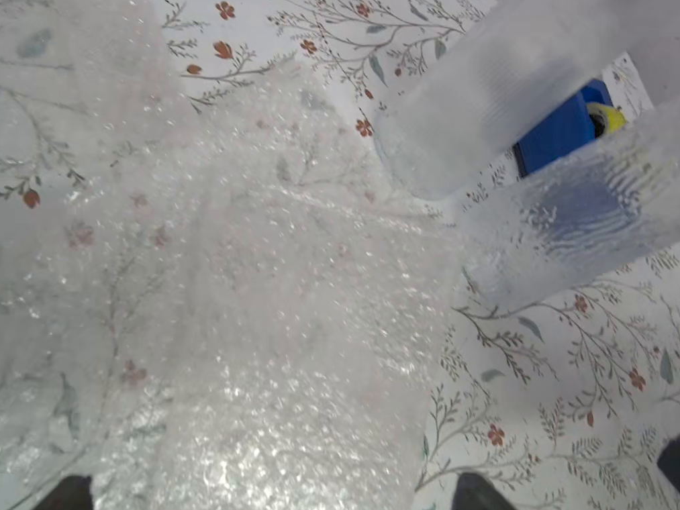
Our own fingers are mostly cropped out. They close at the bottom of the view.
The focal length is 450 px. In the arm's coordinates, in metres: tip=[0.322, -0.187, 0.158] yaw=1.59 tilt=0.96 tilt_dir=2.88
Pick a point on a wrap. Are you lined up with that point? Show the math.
Wrap: at (264, 400)
Where the gripper would land if lowered vertically: (176, 480)
Error right in the picture ≈ 0.045 m
Error up in the picture ≈ 0.037 m
Picture right, in the arm's axes = (cos(yaw), sin(yaw)) = (cos(1.59), sin(1.59)) = (-0.019, 1.000)
Picture up, in the arm's axes = (-sin(yaw), cos(yaw)) = (-1.000, -0.019)
Move = error right * picture right + error up * picture up = 0.045 * (-0.019, 1.000) + 0.037 * (-1.000, -0.019) = (-0.038, 0.044) m
New position = tip + move = (0.322, -0.187) + (-0.038, 0.044) = (0.284, -0.143) m
Length of the move = sqrt((-0.038)^2 + 0.044^2) = 0.058 m
Lined up (within 0.02 m)? 0.058 >= 0.02, so no
